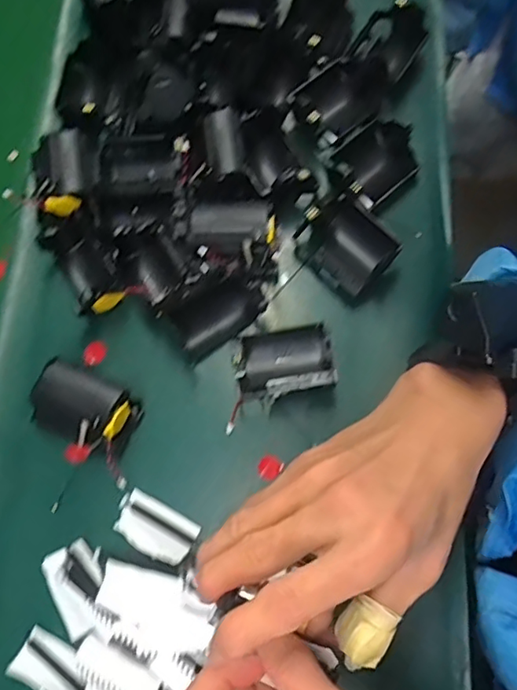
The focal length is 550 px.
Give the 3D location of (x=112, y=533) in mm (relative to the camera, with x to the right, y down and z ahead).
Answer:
(-102, 132, 385)

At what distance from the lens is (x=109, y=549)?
15.06 inches

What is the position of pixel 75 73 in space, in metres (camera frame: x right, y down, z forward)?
(-0.164, -0.243, 0.491)

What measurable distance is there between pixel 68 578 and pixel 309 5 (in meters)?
0.525

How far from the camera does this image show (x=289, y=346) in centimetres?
41.9

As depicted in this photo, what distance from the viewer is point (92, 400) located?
0.380 m

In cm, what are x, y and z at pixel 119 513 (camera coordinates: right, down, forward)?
(-9.9, 11.9, 38.9)

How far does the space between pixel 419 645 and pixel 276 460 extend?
0.154 metres

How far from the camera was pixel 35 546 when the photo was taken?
38.4 cm

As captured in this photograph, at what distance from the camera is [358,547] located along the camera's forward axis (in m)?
0.222

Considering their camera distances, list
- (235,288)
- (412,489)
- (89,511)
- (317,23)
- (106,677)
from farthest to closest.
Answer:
1. (317,23)
2. (235,288)
3. (89,511)
4. (106,677)
5. (412,489)

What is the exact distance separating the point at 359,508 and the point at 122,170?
0.357 meters

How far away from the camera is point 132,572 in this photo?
0.373 meters

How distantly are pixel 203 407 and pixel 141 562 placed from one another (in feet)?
0.380

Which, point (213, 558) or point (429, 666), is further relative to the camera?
point (429, 666)

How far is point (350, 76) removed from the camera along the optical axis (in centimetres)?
48.6

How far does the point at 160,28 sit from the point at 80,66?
8.0 cm

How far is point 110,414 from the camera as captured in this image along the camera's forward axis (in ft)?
1.245

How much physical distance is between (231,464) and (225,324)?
111 millimetres

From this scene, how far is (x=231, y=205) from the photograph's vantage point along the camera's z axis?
434mm

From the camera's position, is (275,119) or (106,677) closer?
(106,677)

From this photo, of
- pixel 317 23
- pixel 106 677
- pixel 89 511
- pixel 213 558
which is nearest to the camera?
pixel 213 558

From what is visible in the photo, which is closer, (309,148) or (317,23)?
(309,148)
